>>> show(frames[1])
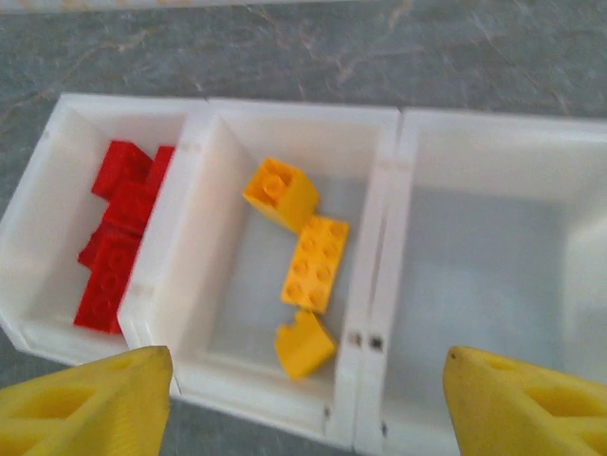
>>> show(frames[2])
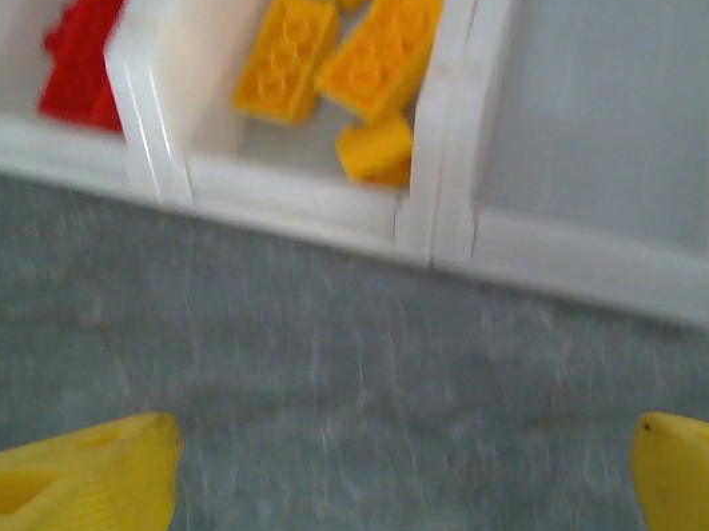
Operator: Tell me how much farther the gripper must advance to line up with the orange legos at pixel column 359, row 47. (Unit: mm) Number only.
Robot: 174
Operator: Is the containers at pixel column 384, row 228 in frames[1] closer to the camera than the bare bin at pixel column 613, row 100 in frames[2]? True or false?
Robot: true
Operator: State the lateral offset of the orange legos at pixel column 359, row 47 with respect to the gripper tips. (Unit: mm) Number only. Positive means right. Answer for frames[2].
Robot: -20
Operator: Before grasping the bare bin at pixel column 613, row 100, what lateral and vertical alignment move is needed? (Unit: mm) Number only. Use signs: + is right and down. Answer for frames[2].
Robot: (+97, -26)
